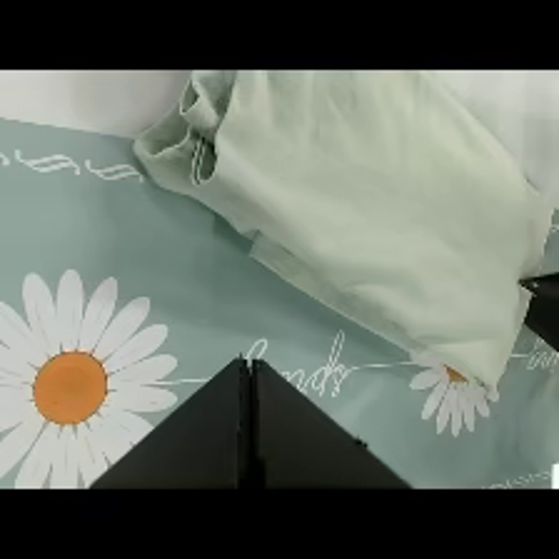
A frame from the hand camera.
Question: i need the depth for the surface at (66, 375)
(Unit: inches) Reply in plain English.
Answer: The camera is separated from the surface at (66, 375) by 12.0 in.

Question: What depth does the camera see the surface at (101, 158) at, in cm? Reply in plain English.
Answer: The camera sees the surface at (101, 158) at a depth of 31.3 cm.

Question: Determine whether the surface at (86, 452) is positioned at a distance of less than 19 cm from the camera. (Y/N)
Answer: N.

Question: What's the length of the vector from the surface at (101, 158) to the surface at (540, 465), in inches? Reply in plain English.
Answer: Taking depth into account, the surface at (101, 158) and the surface at (540, 465) are 18.5 in apart.

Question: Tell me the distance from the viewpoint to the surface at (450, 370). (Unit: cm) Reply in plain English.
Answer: The distance from the camera to the surface at (450, 370) is 47.5 cm.

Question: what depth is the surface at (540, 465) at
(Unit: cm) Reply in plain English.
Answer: The z-distance from the camera to the surface at (540, 465) is 54.5 cm.

